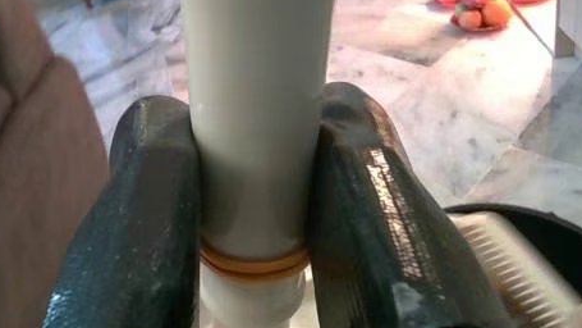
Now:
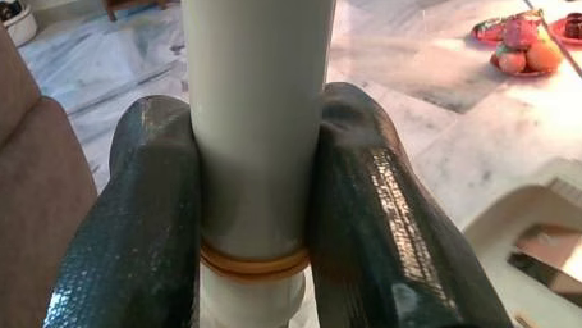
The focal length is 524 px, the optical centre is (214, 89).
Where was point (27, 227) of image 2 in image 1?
[54, 167]
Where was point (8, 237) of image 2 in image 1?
[40, 174]
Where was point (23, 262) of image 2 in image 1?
[53, 198]
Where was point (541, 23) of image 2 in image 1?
out of view
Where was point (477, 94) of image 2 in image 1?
[441, 49]
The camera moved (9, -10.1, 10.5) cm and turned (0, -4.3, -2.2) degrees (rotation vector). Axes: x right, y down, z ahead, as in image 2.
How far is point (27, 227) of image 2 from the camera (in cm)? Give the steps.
In image 1: (54, 167)
Lens distortion: small
Without the rotation = (54, 167) rotated by (0, 4.3, 2.2) degrees = (93, 160)
Shift in y = 160 − 227 = -67 px
Pixels from centre = 160 − 89 = 71 px
Depth = (focal length × move down − pixels from centre × move ahead) ÷ shift = (524 × (-10.1) − 71 × 10.5) ÷ (-67) = (-5292.4 − 745.5) ÷ (-67) = -6037.9 ÷ (-67) = 90.1 cm
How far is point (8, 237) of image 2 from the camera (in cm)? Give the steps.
In image 1: (40, 174)
Lens distortion: small
Without the rotation = (40, 174) rotated by (0, 4.3, 2.2) degrees = (80, 166)
Shift in x = 80 − 8 = 72 px
Pixels from centre = 80 − 214 = -134 px
Depth = (focal length × move right − pixels from centre × move ahead) ÷ shift = (524 × 9 − (-134) × 10.5) ÷ 72 = (4716 − (-1407)) ÷ 72 = 6123 ÷ 72 = 85.0 cm
